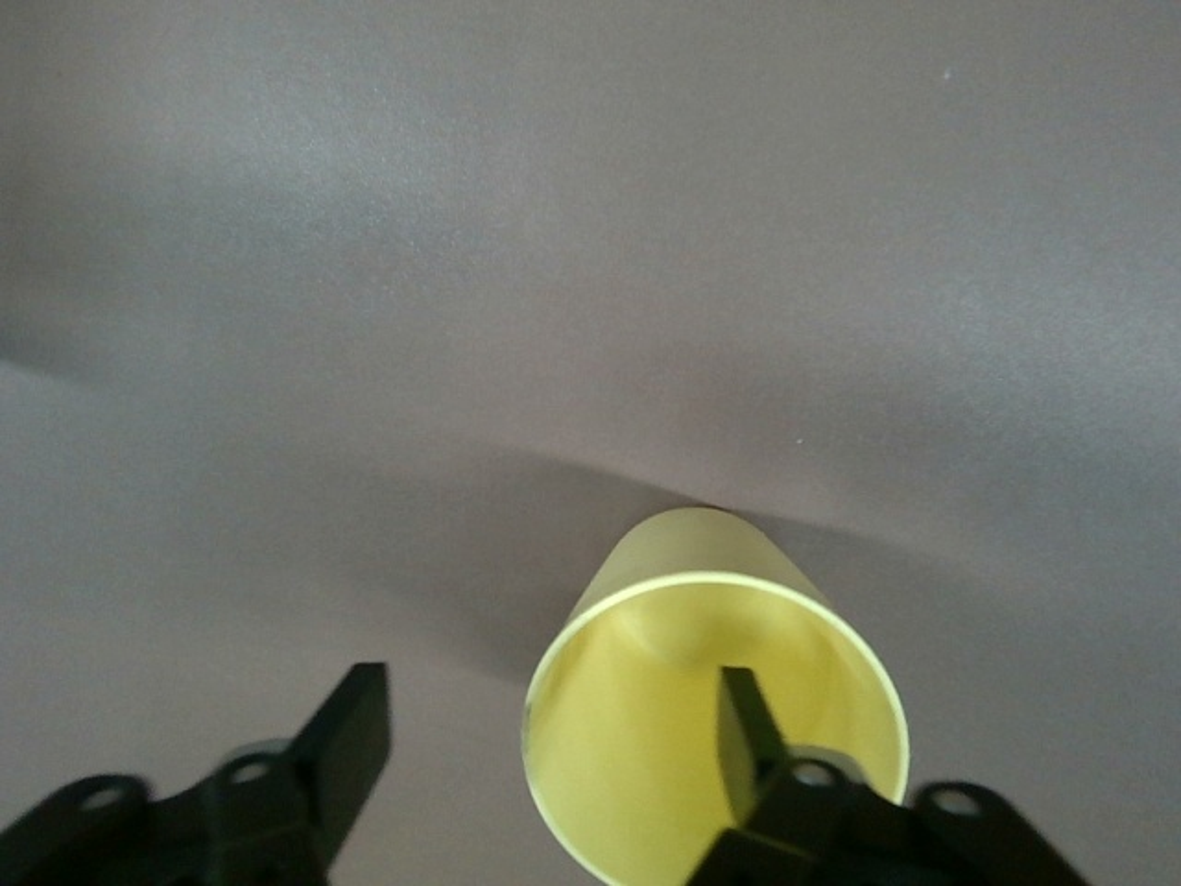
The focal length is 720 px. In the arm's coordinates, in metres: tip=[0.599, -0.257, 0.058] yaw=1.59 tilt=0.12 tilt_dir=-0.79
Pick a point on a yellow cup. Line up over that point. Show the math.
Yellow cup: at (609, 672)
Spot straight below the gripper: (551, 721)
Error right in the picture ≈ 0.011 m
Error up in the picture ≈ -0.008 m (measured parallel to the ground, though from here the point appears above the landing spot)
Picture right, in the arm's axes = (cos(yaw), sin(yaw)) = (cos(1.59), sin(1.59)) = (-0.019, 1.000)
Picture up, in the arm's axes = (-sin(yaw), cos(yaw)) = (-1.000, -0.019)
Move = error right · picture right + error up · picture up = 0.011 · (-0.019, 1.000) + (-0.008) · (-1.000, -0.019) = (0.008, 0.011) m
Target = tip + move = (0.599, -0.257) + (0.008, 0.011) = (0.607, -0.246) m
Length of the move = √(0.008² + 0.011²) = 0.014 m
Lined up already (within 0.02 m)? 0.014 < 0.02, so yes
